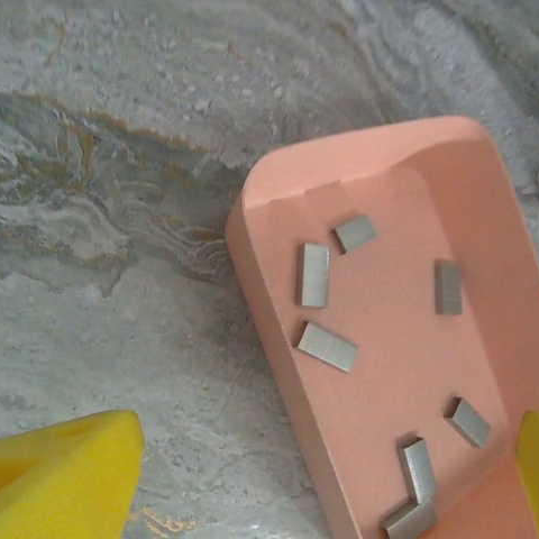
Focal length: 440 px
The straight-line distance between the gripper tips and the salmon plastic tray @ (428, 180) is 169 mm.
